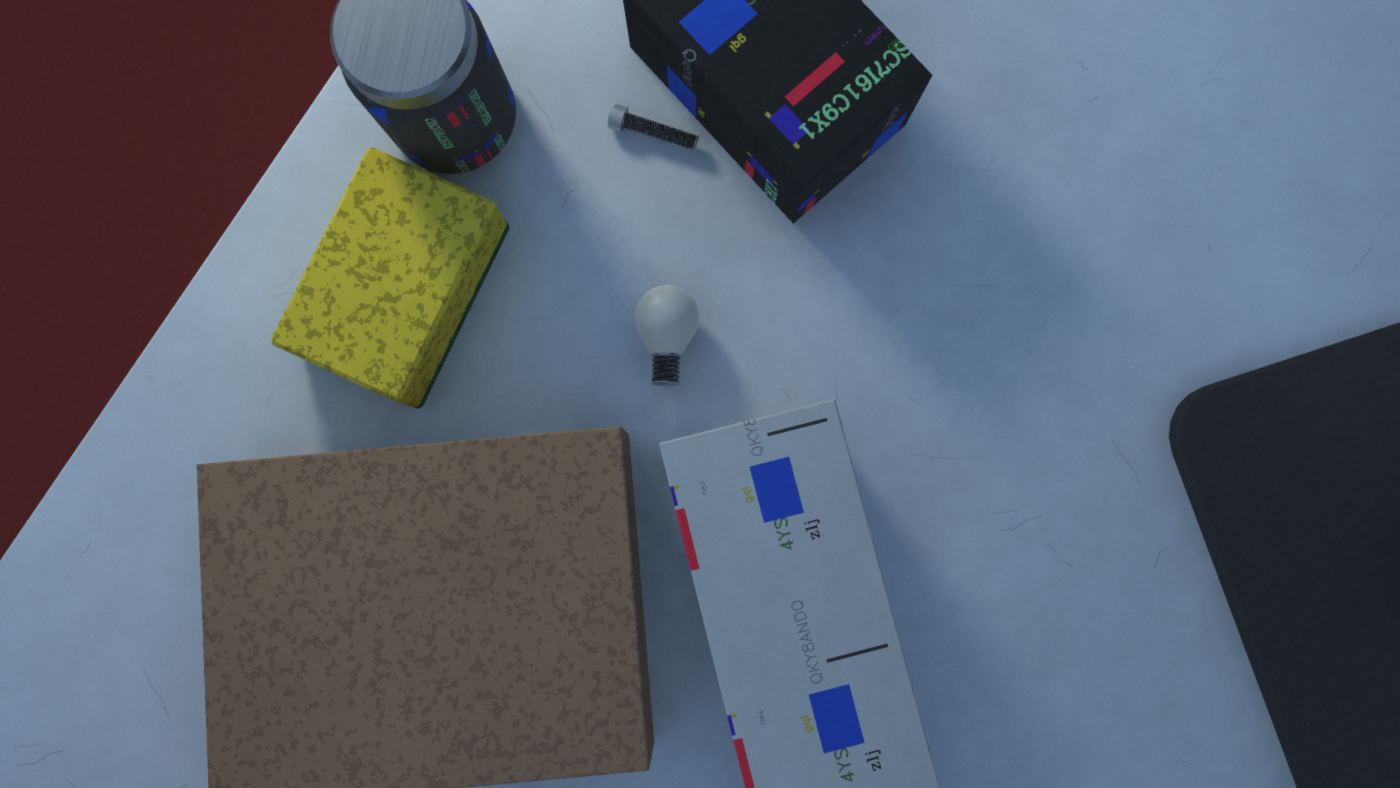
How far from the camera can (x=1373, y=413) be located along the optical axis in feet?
1.576

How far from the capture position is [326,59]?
1318 millimetres

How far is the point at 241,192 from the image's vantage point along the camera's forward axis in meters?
1.299

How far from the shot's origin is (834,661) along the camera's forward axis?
0.408m

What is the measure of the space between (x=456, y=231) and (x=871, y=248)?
0.197m

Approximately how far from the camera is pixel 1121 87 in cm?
50.8

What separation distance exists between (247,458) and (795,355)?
0.267 meters

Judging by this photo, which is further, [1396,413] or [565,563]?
[1396,413]

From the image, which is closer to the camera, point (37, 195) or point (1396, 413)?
point (1396, 413)

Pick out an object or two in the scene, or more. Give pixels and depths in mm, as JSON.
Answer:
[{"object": "bulb", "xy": [666, 329], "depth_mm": 467}, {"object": "box", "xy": [424, 615], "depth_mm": 431}]

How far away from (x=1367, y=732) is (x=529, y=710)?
1.237 feet

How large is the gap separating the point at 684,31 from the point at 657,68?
51mm

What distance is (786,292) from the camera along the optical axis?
19.57 inches

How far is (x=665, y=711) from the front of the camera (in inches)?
18.73

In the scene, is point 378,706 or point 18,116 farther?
point 18,116

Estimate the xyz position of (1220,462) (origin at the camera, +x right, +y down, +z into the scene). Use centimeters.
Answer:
(24.3, 3.2, 47.8)

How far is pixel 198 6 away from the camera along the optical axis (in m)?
1.325

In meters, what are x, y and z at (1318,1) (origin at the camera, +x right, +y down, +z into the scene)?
(0.310, -0.197, 0.513)
